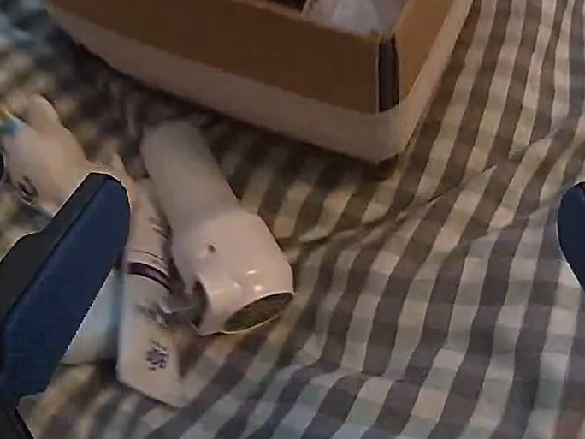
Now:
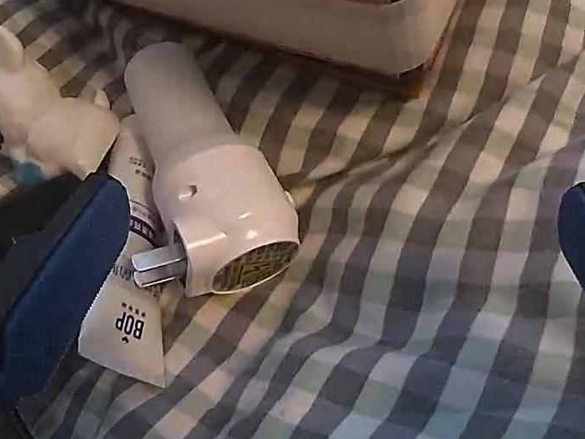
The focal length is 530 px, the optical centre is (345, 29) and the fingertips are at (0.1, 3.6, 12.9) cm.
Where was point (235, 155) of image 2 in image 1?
[242, 222]
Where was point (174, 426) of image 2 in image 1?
out of view
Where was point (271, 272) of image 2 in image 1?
[269, 317]
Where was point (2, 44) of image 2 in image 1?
[41, 114]
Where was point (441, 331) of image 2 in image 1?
[411, 363]
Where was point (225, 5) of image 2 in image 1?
[231, 96]
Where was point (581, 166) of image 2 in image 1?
[522, 239]
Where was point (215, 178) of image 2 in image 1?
[228, 240]
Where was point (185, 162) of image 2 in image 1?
[202, 226]
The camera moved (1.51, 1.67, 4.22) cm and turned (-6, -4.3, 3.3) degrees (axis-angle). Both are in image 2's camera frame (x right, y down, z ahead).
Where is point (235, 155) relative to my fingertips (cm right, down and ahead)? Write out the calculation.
In image 1: (242, 222)
Lens distortion: large, but it has little effect on this depth
Corrected for the turn = (242, 222) rotated by (6, 4.3, -3.3) degrees = (295, 164)
Disparity in x = 295 - 235 = 60 px
Pixels from centre = 295 - 345 = -50 px
Depth = (focal length * move right - pixels from centre * move ahead) / disparity = (530 * 1.51 - (-50) * 4.22) / 60 = (800.3 - (-211)) / 60 = 1011.3 / 60 = 16.9 cm
Right of the camera ~ -3.6 cm
Down from the camera ~ 4.1 cm
Offset = (right, down, depth) - fingertips = (-3.6, 4.1, 16.9) - (0.1, 3.6, 12.9) = (-3.7, 0.5, 4.0) cm
Would closing now pinch that exact spot? no
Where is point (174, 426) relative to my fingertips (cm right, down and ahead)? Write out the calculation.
In image 1: out of view, so can't triangulate
Depth ~ 11.7 cm
Right of the camera ~ -5.1 cm
Down from the camera ~ 11.7 cm
Offset = (right, down, depth) - fingertips = (-5.1, 11.7, 11.7) - (0.1, 3.6, 12.9) = (-5.2, 8.1, -1.2) cm
Would closing now pinch that exact spot? no
